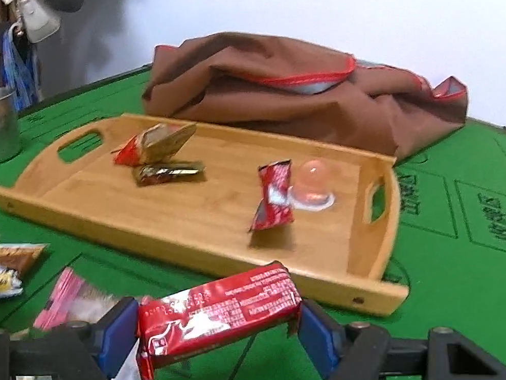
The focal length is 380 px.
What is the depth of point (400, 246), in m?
0.318
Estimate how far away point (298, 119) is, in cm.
45.1
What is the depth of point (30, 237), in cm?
31.5
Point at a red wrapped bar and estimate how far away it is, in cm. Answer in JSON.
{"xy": [219, 306], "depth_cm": 13.9}
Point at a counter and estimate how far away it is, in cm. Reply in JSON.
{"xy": [479, 296], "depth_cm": 25.7}
